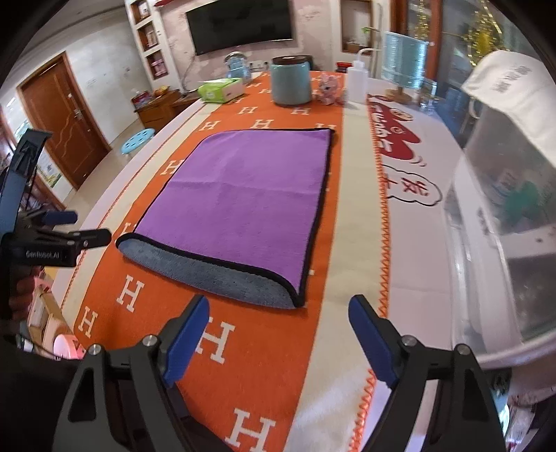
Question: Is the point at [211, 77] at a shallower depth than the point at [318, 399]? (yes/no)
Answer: no

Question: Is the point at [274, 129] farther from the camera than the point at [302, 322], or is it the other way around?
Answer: the point at [274, 129]

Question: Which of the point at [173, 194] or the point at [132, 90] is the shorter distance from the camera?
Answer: the point at [173, 194]

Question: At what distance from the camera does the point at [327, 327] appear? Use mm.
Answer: ~209 millimetres

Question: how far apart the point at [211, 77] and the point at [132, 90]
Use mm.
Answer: ~1095 millimetres

